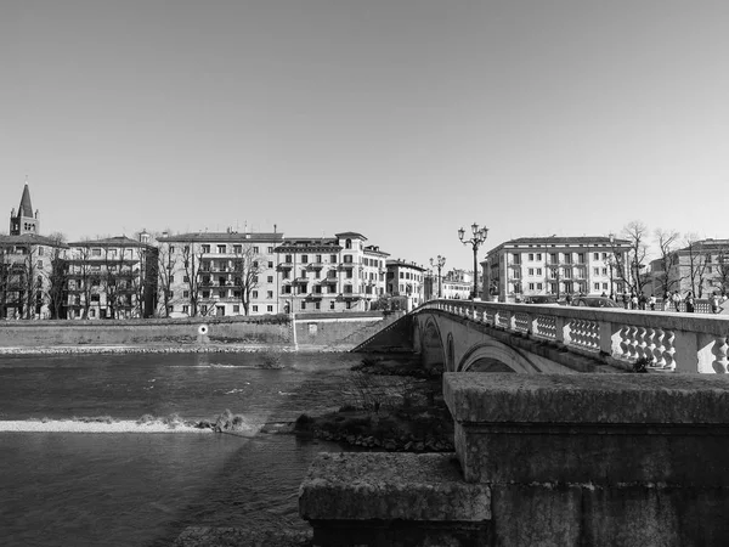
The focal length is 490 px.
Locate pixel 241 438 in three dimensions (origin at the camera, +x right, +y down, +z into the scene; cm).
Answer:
(-535, 714, 2128)

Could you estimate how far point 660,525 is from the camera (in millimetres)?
2537

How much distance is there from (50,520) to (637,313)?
15.7 m

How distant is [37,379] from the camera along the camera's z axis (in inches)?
1516

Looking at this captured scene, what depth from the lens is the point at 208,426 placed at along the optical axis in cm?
2320

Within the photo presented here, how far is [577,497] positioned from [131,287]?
83739 mm

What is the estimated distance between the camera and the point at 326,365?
164 feet

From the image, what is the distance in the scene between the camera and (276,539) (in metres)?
2.90

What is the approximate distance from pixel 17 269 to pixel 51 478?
73108 mm

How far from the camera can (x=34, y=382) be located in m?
37.3

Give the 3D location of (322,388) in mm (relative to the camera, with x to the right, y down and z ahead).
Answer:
(-3025, 8287, 35438)

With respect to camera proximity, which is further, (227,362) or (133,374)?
(227,362)

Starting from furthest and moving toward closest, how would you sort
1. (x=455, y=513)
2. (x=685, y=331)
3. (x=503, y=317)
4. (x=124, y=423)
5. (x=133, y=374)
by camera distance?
(x=133, y=374) > (x=124, y=423) > (x=503, y=317) > (x=685, y=331) > (x=455, y=513)

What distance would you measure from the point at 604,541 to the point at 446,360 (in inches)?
1323

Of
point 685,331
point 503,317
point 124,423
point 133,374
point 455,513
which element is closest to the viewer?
point 455,513

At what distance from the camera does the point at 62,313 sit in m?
79.8

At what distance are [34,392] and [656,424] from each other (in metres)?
39.6

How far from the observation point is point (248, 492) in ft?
50.1

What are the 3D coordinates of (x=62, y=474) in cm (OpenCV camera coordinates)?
(-1049, 699, 1706)

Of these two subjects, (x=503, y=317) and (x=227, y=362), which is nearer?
(x=503, y=317)

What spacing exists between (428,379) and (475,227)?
1906cm

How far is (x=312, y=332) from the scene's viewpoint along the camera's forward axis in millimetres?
65562

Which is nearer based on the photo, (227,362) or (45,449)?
(45,449)
